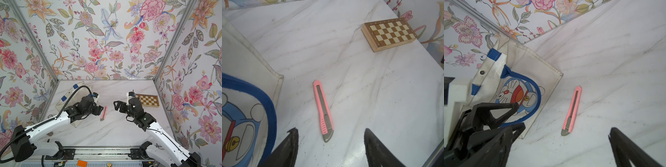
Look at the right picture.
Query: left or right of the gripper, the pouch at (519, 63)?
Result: left
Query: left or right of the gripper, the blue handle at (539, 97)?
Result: left
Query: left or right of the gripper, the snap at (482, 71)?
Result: left
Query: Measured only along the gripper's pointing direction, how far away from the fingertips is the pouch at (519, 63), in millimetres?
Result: 241 millimetres
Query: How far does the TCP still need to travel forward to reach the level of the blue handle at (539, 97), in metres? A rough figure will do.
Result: 0.23 metres
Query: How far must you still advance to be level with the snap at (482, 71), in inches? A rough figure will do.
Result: 11 inches
